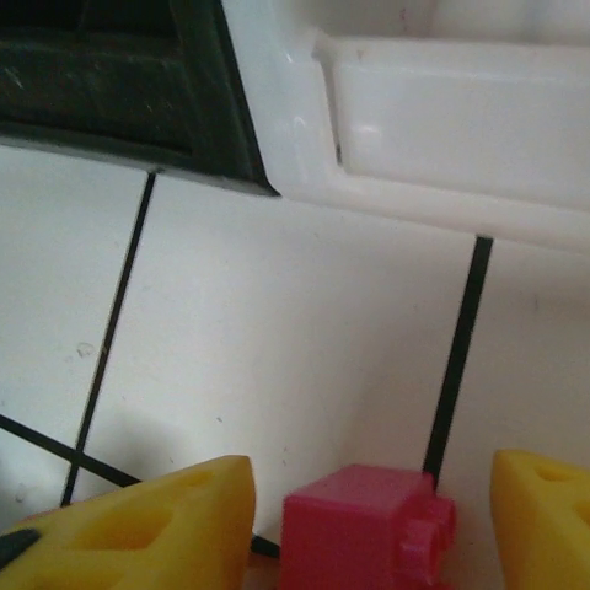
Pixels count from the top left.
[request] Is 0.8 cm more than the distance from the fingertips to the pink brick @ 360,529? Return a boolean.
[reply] false
